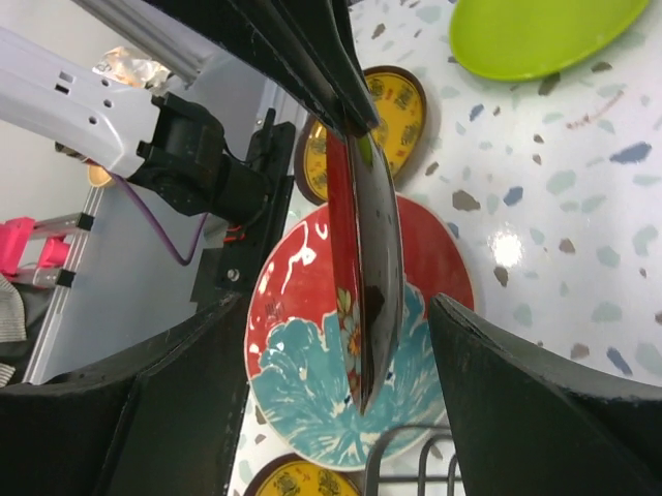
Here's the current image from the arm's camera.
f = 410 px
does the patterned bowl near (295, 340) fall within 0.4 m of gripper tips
Yes
